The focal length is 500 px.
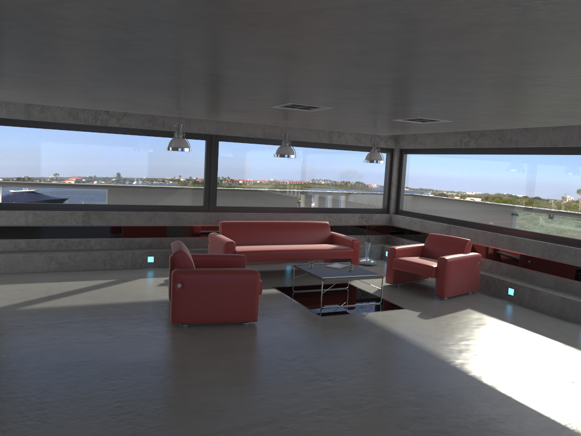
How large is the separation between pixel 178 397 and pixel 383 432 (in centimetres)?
167

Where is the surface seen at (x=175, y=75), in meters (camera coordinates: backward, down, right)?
(-4.18, -1.18, -0.95)

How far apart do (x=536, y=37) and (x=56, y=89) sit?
4.86 m

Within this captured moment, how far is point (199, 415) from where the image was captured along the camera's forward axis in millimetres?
3876

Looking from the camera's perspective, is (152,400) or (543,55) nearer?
(543,55)

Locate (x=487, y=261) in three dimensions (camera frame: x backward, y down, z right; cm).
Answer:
(-893, 78, 349)

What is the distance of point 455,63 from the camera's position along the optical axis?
124 inches

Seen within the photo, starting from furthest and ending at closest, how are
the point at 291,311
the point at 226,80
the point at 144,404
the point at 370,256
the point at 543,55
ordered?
the point at 370,256 → the point at 291,311 → the point at 226,80 → the point at 144,404 → the point at 543,55

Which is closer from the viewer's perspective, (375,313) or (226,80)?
(226,80)

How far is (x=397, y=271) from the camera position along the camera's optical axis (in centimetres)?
854

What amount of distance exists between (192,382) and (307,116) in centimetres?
401

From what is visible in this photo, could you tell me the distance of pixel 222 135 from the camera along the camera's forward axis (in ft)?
31.8

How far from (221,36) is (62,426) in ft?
9.60

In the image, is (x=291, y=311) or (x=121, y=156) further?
(x=121, y=156)

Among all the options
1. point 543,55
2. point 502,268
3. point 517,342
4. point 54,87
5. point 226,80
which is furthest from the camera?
point 502,268

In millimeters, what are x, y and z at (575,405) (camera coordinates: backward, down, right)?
(-4409, 1638, 2494)

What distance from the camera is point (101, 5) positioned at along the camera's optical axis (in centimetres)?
233

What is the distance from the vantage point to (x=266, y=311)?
6722 mm

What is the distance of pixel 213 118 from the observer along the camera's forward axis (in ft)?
27.0

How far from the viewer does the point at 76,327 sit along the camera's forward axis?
5.71 m

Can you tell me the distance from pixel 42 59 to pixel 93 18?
1.51 meters

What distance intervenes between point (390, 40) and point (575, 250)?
6.17 m

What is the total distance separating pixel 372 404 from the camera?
4215 millimetres
